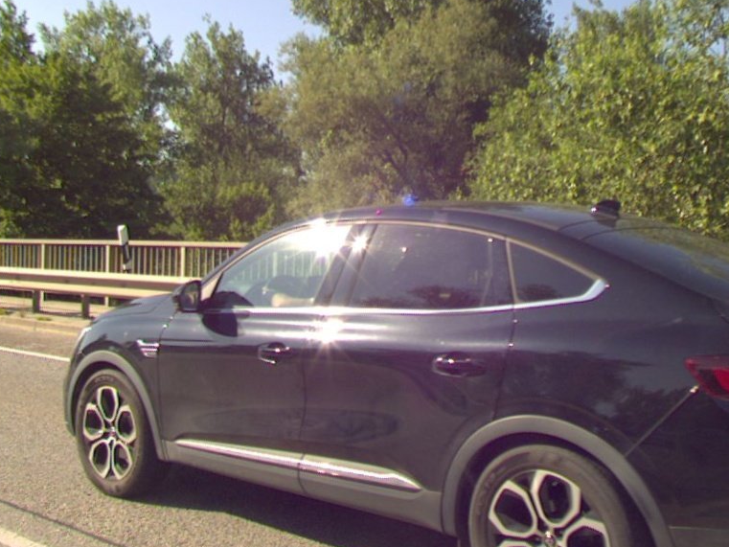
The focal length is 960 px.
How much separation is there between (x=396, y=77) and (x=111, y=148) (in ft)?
40.3

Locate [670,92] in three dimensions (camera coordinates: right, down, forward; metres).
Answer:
(3.21, -1.86, 9.97)

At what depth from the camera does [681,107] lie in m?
10.2

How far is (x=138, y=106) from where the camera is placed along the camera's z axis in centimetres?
3498

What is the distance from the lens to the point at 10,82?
29.0 meters

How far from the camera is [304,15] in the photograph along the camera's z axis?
47.0 meters

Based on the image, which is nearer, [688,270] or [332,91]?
[688,270]

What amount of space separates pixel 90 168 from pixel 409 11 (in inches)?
720

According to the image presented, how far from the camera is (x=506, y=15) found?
4431cm

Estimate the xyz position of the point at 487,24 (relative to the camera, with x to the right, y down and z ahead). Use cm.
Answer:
(472, -933, 3624)

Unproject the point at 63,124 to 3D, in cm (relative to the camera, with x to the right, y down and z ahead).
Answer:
(-1028, -500, 3236)

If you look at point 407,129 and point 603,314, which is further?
point 407,129

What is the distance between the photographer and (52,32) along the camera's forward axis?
3006 inches

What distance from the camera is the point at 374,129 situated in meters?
40.3

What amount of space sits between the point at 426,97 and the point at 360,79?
4.85 m

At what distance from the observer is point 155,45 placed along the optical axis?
75612mm

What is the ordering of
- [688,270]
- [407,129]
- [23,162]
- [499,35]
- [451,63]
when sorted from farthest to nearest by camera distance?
[499,35] > [407,129] > [451,63] > [23,162] > [688,270]

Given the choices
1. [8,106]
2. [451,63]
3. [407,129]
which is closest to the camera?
[8,106]

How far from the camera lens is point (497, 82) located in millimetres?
35837

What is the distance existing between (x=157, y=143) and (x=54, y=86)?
8.17m

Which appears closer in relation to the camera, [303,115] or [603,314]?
[603,314]

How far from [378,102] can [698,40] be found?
92.2 feet

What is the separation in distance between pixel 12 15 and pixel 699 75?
27738 millimetres
